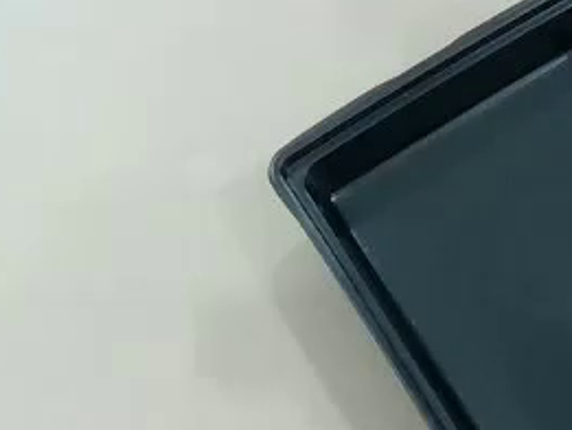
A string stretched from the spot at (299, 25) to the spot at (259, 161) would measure 57mm.
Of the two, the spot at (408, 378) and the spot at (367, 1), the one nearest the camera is the spot at (408, 378).
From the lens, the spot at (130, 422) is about 277mm away.
